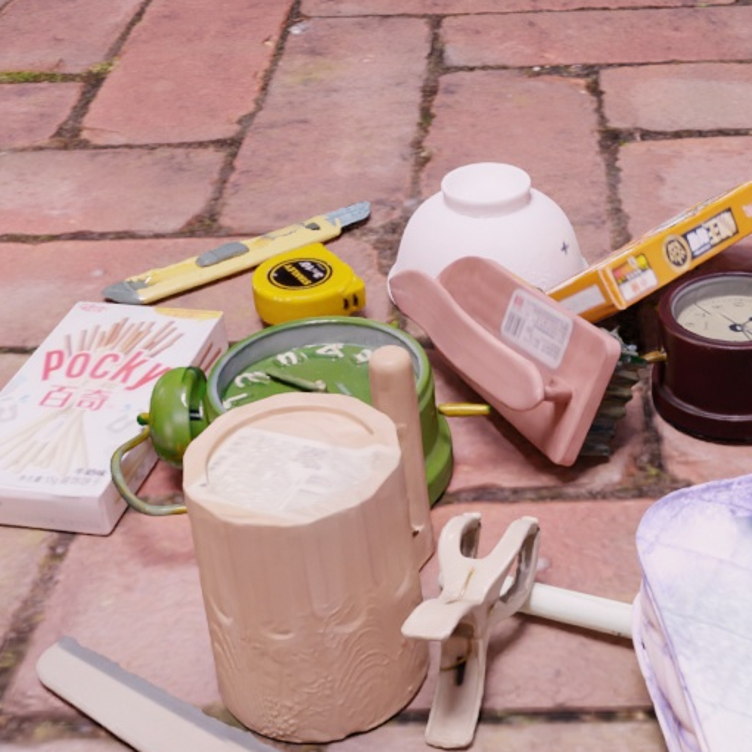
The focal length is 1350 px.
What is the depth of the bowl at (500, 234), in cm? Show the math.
Opposite edges: (397, 250), (588, 263)
Physical size across the line of sight ~ 10.8 cm
Size in pixels = sqrt((588 - 397)**2 + (263 - 250)**2) = 191 px
Depth = focal length * physical size / size in pixels = 1350 * 10.8 / 191 = 76.3 cm
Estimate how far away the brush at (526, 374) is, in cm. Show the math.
Opposite edges: (395, 272), (592, 451)
Physical size across the line of sight ~ 12.9 cm
Size in pixels = sqrt((592 - 395)**2 + (451 - 272)**2) = 266 px
Depth = focal length * physical size / size in pixels = 1350 * 12.9 / 266 = 65.5 cm
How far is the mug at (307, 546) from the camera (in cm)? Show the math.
Opposite edges: (287, 391), (337, 741)
Physical size across the line of sight ~ 13.6 cm
Size in pixels = sqrt((337 - 287)**2 + (741 - 391)**2) = 354 px
Depth = focal length * physical size / size in pixels = 1350 * 13.6 / 354 = 51.9 cm
